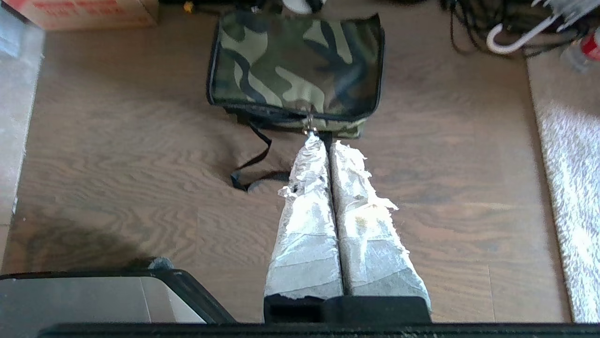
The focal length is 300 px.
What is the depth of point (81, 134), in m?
0.72
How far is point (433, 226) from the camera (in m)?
0.63
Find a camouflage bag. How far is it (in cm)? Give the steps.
Position in the image: (296, 65)
Endpoints: (207, 99), (379, 103)
Size in pixels = √((379 − 207)² + (103 − 99)²) = 172 px
Real size ≈ 30.1 cm
Distance = focal length × real size ÷ size in pixels = 300 × 30.1 ÷ 172 = 52.5 cm
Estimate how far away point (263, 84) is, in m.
0.53
